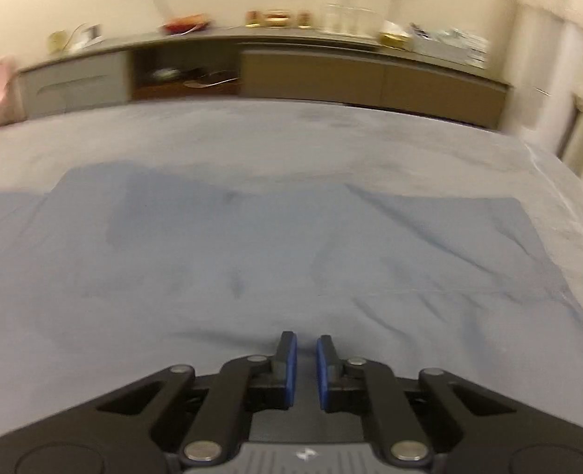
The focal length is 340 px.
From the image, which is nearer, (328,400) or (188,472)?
(188,472)

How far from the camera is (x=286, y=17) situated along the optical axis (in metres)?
1.436

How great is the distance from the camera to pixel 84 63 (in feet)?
4.158

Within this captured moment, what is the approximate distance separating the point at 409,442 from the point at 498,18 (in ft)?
6.697

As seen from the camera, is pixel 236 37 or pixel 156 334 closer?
pixel 156 334

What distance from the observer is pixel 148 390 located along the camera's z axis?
0.253ft

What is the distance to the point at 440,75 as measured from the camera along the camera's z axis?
126.6cm

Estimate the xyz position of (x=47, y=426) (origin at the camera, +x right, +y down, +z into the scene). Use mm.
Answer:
(-52, 38, 52)

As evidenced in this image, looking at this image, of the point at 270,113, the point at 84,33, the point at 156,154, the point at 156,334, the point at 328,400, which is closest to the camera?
the point at 328,400

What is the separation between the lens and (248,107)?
43.9 cm

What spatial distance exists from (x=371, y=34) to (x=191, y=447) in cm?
167.2

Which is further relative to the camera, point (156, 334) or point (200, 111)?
point (200, 111)

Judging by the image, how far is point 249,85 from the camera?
4.420ft

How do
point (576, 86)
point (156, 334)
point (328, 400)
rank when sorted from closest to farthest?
point (328, 400)
point (156, 334)
point (576, 86)

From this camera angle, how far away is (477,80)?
4.142ft

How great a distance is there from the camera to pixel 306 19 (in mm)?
1427

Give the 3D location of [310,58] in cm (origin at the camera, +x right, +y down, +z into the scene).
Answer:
(7.0, -71.0, 126.6)

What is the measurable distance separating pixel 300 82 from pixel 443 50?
690mm

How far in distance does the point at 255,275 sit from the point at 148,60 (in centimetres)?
161.6

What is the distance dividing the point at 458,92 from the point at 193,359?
60.78 inches

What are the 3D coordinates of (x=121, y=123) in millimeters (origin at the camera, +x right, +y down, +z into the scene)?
(-231, -159, 423)

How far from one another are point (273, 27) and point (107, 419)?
5.577 ft

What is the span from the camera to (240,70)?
131.4 centimetres
